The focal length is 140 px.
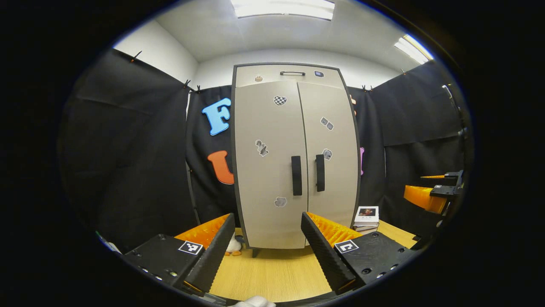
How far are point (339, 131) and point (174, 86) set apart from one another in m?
1.382

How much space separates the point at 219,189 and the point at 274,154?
97.5 cm

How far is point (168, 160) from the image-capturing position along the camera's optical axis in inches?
36.22

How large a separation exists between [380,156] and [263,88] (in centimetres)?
117.9

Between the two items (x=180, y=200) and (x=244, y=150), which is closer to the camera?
(x=244, y=150)

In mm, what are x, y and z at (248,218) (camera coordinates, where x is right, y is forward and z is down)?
(-89, 484, 286)

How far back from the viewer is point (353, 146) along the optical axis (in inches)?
19.66

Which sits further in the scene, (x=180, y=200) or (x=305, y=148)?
(x=180, y=200)

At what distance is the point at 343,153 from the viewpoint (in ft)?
1.619

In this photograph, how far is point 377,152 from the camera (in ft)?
3.168

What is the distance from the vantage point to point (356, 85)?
1110mm

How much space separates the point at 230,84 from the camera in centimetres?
126.6

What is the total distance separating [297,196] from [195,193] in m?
1.169

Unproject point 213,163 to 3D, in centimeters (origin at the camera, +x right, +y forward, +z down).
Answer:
(-55.4, 121.2, 8.1)

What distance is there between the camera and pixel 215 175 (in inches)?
47.88

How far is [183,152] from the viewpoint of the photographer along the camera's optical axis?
1.137m

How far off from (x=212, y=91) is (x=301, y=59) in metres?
1.689

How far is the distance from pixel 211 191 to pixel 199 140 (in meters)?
0.582

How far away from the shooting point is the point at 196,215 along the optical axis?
3.869 ft

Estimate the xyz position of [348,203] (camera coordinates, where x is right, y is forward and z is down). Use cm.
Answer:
(34.1, 49.5, 24.0)

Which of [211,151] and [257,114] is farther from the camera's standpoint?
[211,151]
